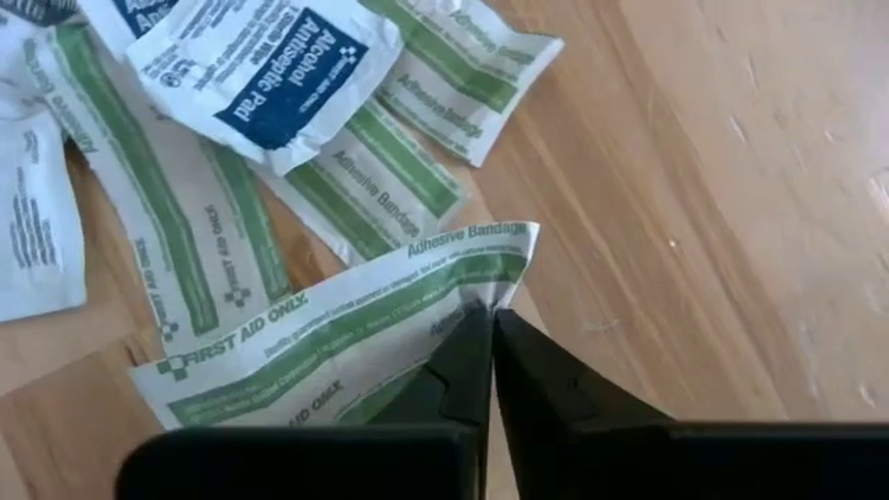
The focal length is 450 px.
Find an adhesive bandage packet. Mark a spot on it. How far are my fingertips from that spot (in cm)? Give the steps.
Where the fingertips would meet: at (496, 326), depth: about 10.9 cm
Adhesive bandage packet: at (177, 181), depth: about 8.5 cm
Ahead = object depth - fingertip depth = 8.5 - 10.9 = -2.4 cm
Right of the fingertips: about -6.3 cm
Down from the fingertips: about -3.2 cm
Distance = sqrt(ahead^2 + right^2 + down^2) = sqrt((-2.4)^2 + (-6.3)^2 + (-3.2)^2) = 7.5 cm
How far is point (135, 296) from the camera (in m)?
0.084
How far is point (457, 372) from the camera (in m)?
0.072
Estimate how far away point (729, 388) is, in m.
0.085
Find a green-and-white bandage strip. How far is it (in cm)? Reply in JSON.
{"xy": [310, 367], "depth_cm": 9.2}
